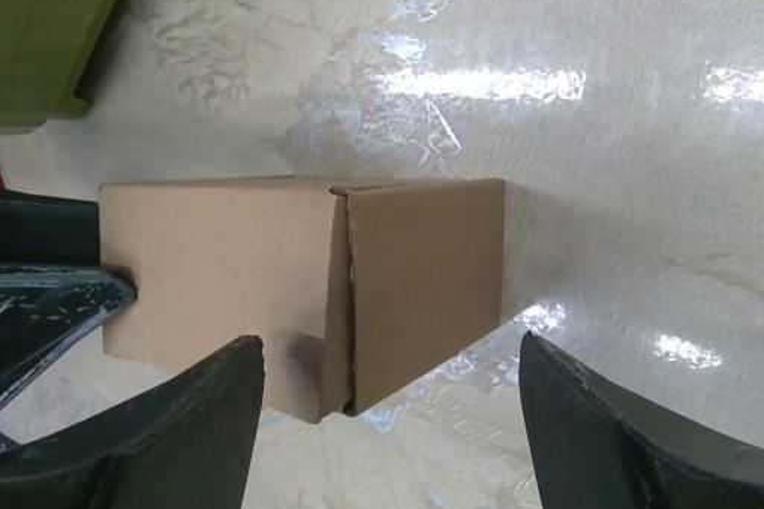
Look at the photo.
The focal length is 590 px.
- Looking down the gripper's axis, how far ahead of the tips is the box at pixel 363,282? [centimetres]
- 1.3 cm
